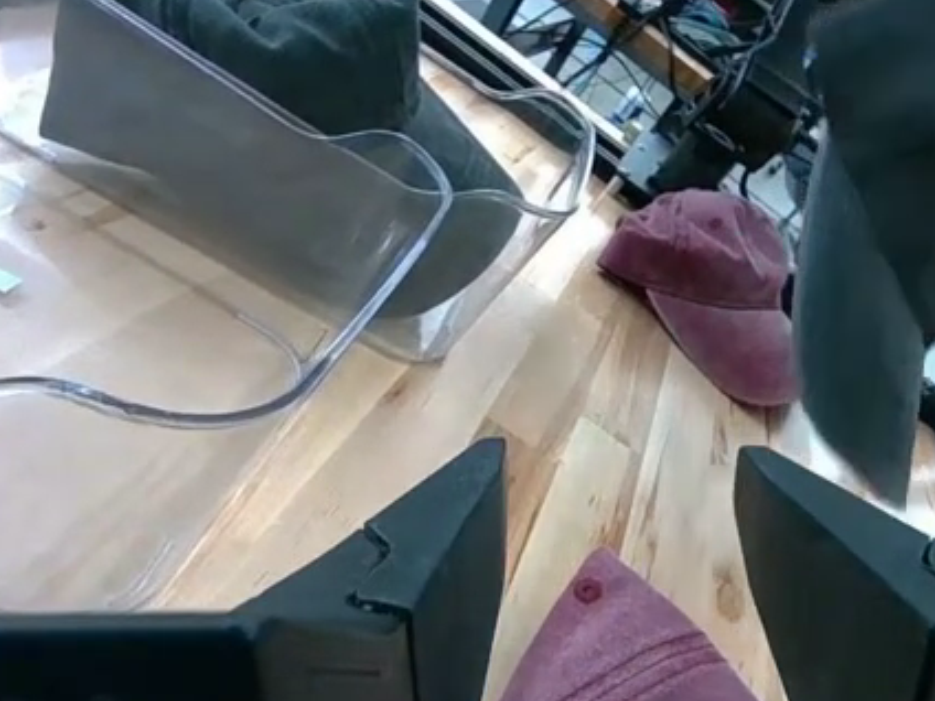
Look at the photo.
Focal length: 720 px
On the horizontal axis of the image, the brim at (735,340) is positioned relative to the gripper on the right.
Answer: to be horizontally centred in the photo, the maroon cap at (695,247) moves left.
